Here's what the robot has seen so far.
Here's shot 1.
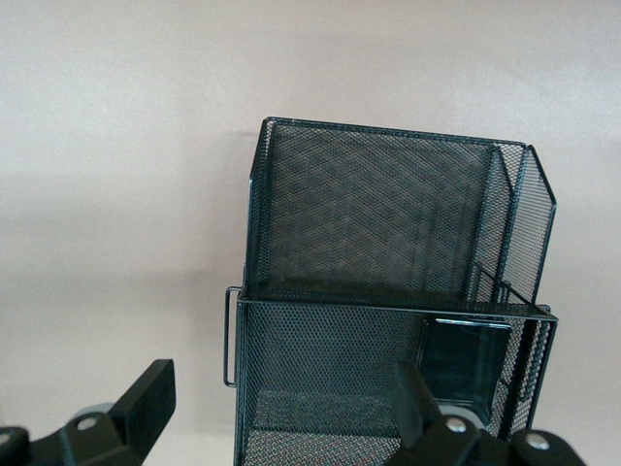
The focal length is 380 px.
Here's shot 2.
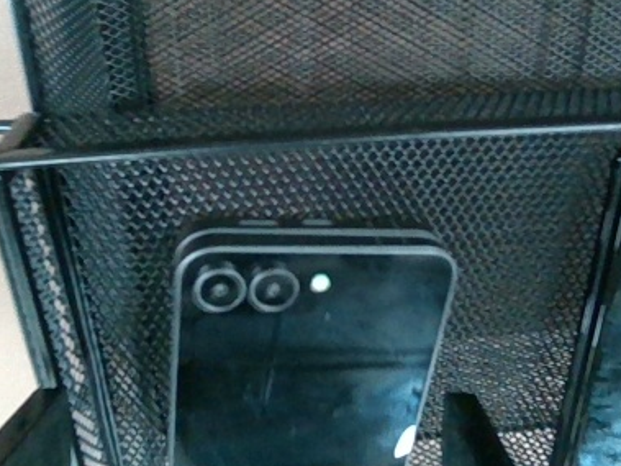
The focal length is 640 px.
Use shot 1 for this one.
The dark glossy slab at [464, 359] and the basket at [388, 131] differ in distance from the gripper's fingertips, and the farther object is the basket.
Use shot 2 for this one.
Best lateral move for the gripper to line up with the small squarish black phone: right.
